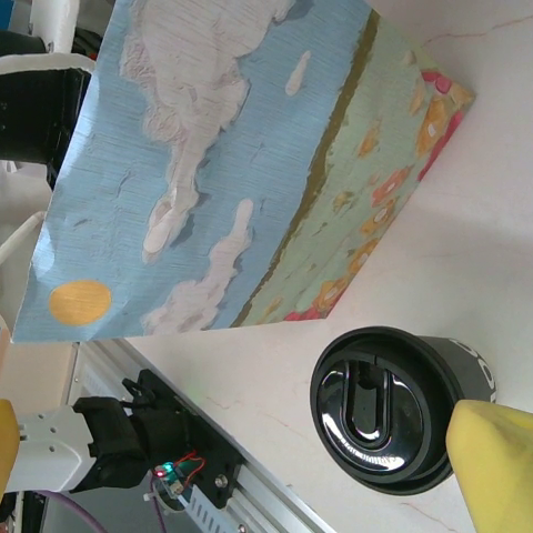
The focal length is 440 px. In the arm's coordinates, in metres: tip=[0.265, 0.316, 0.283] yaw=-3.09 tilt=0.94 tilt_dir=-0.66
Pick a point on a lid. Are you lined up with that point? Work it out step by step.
Lid: pixel (382, 404)
Going straight down, the gripper lands at: (529, 345)
Error right in the picture ≈ -0.039 m
Error up in the picture ≈ -0.026 m
Picture right, in the arm's axes = (cos(yaw), sin(yaw)) = (cos(-3.09), sin(-3.09)) = (-0.999, -0.052)
Picture up, in the arm's axes = (-sin(yaw), cos(yaw)) = (0.052, -0.999)
Move = error right × picture right + error up × picture up = -0.039 × (-0.999, -0.052) + (-0.026) × (0.052, -0.999) = (0.038, 0.028) m
New position = tip + move = (0.265, 0.316) + (0.038, 0.028) = (0.303, 0.344) m
Length of the move = √(0.038² + 0.028²) = 0.047 m
Lined up (within 0.02 m)? 0.047 ≥ 0.02, so no
